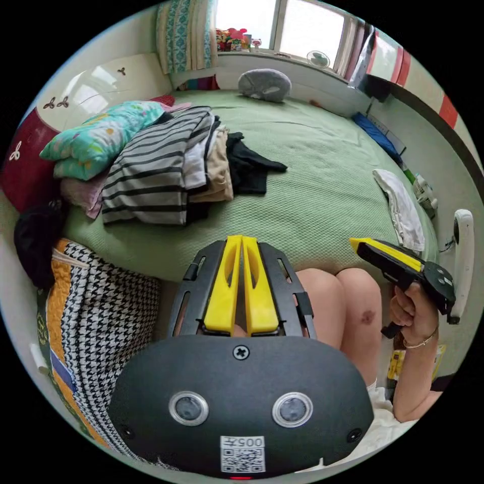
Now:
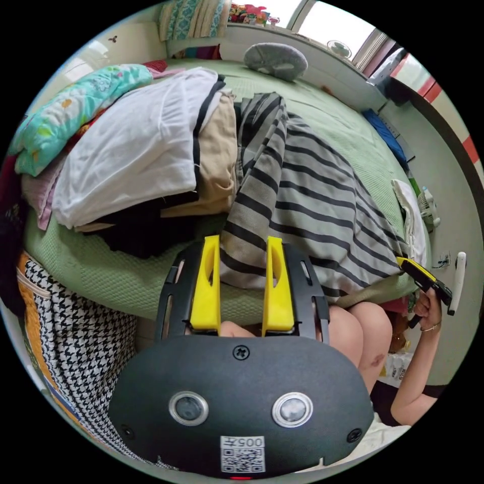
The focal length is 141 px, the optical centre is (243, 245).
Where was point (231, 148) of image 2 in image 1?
[224, 163]
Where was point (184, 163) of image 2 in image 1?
[200, 172]
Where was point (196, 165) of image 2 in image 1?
[206, 173]
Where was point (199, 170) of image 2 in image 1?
[207, 176]
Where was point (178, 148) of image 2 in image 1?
[197, 165]
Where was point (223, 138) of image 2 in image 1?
[219, 159]
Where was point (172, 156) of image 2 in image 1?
[194, 169]
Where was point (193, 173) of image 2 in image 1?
[205, 177]
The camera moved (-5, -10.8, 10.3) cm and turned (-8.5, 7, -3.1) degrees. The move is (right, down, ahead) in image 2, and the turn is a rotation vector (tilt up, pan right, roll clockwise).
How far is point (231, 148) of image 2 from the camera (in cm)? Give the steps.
In image 1: (224, 163)
Lens distortion: too large to triangulate
Depth ~ 14.4 cm
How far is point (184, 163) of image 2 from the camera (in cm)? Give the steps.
In image 1: (200, 172)
Lens distortion: too large to triangulate
Depth ~ 11.5 cm
